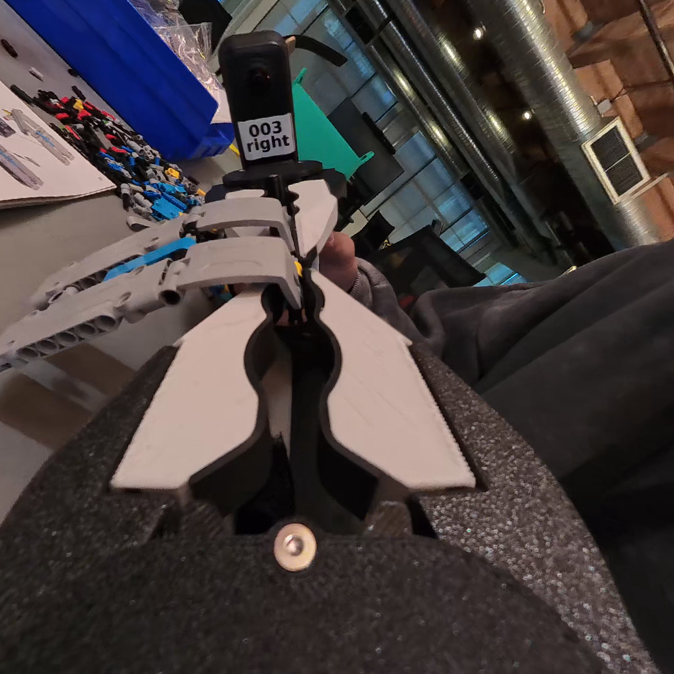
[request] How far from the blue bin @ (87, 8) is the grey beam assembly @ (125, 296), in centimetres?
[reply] 47
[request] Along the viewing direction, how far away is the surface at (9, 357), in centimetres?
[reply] 12
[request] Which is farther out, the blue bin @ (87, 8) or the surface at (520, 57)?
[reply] surface at (520, 57)
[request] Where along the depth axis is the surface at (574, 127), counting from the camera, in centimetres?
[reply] 330
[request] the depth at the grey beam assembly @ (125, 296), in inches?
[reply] 5
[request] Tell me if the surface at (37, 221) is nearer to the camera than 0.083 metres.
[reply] no
